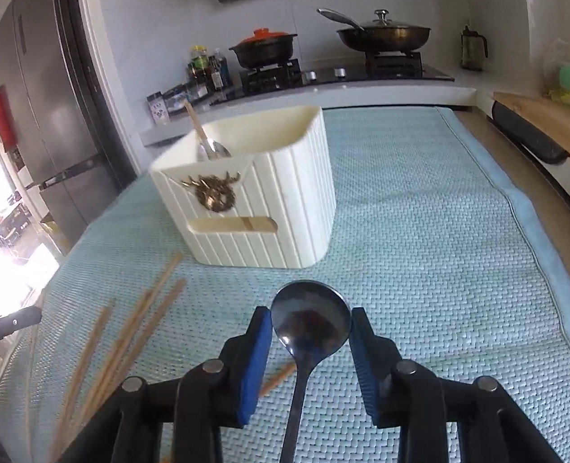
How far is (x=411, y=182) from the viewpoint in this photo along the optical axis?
0.348m

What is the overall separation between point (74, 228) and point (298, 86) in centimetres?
140.2

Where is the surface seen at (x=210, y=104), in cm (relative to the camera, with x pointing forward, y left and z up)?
(83.8, 25.6, 42.4)

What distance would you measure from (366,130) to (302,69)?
0.794m

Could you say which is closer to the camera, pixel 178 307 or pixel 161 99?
pixel 178 307

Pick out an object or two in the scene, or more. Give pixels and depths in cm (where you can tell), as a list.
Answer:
- dark metal spoon (311, 321): 11.6 cm
- wooden board (569, 132)

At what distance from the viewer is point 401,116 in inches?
21.49

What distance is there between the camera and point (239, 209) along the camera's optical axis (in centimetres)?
23.6

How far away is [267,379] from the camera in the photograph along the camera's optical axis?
0.192m

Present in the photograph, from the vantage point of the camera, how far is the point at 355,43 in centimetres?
71.3

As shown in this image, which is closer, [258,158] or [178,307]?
[258,158]

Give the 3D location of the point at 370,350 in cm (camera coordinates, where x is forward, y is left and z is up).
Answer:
(8.6, -2.9, -4.1)

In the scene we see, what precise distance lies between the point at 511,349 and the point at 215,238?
288 millimetres

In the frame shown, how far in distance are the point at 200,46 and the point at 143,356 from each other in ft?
4.212

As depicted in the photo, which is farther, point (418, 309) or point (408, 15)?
point (408, 15)

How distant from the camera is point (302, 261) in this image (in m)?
0.264

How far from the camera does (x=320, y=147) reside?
0.252 m

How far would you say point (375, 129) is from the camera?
517mm
